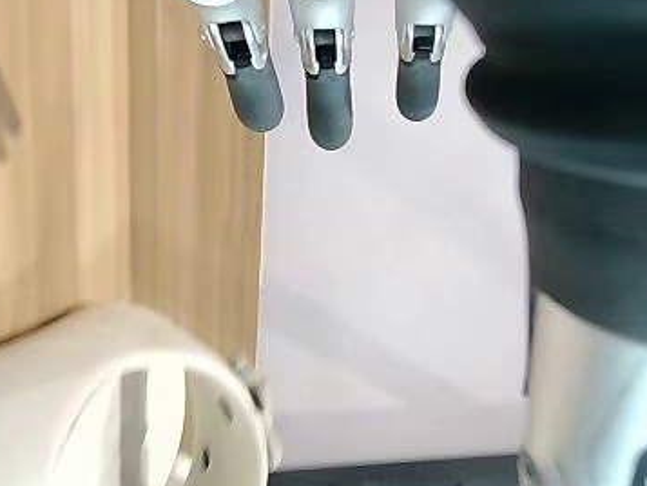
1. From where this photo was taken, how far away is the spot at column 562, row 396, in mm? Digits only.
69
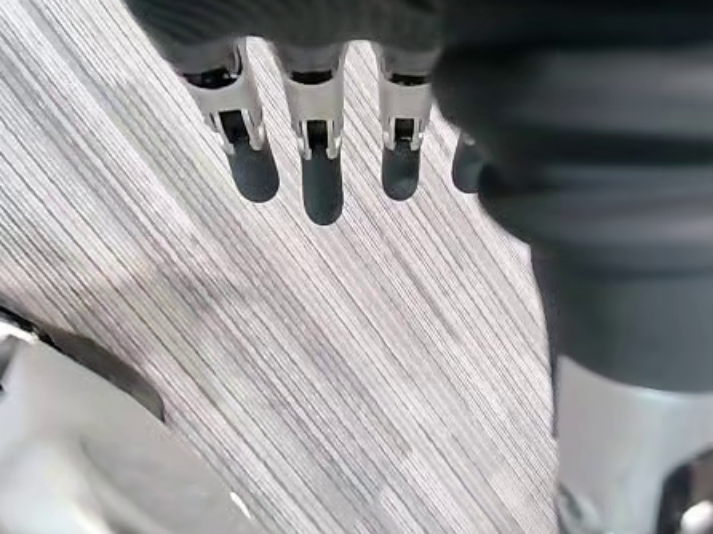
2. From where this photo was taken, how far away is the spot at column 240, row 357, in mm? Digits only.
438
